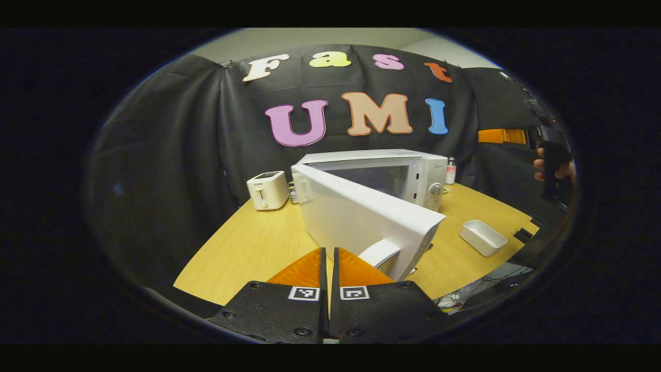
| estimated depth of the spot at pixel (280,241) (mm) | 423 |
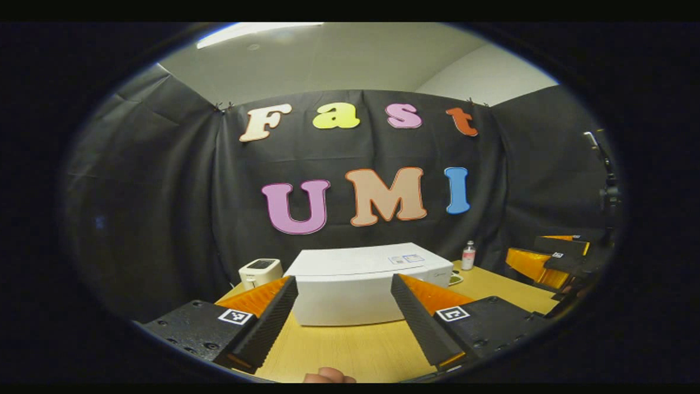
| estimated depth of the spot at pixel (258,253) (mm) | 746 |
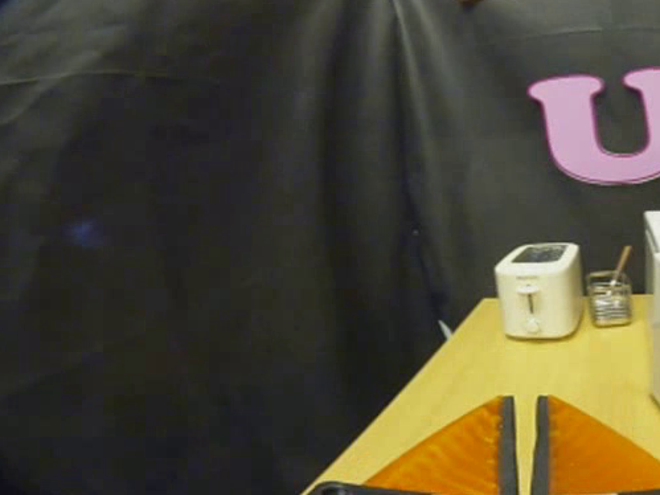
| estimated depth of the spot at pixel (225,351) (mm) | 619 |
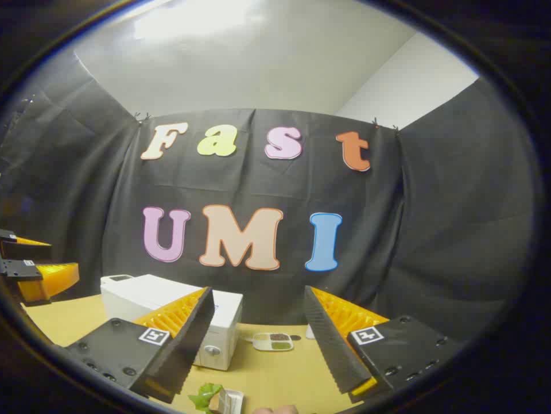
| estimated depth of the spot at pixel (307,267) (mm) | 767 |
